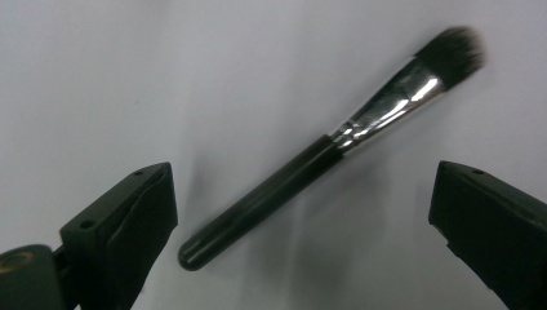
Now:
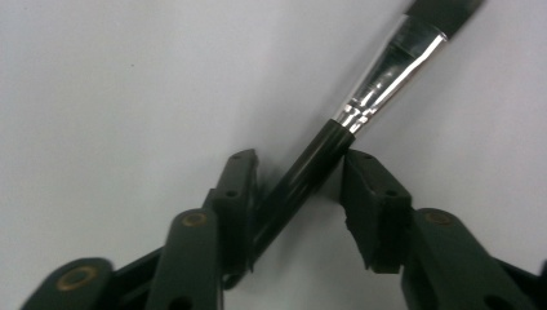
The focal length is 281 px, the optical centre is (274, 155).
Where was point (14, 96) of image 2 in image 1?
[35, 135]
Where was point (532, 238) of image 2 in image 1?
hidden
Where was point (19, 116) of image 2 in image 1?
[39, 153]
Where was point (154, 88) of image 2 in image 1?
[157, 119]
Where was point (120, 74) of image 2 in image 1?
[126, 109]
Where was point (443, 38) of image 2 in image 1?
moved
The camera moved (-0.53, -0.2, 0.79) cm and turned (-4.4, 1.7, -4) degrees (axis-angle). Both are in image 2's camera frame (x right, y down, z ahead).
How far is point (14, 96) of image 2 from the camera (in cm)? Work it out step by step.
In image 1: (35, 135)
Lens distortion: small
Corrected for the turn = (35, 135) rotated by (4.4, -1.7, 4) degrees = (20, 95)
Parallax in x = 20 - 14 = 6 px, too small to triangulate
Estimated depth: about 10.4 cm
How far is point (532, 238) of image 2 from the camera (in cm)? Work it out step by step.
In image 1: hidden, so can't triangulate
Estimated depth: about 11.0 cm
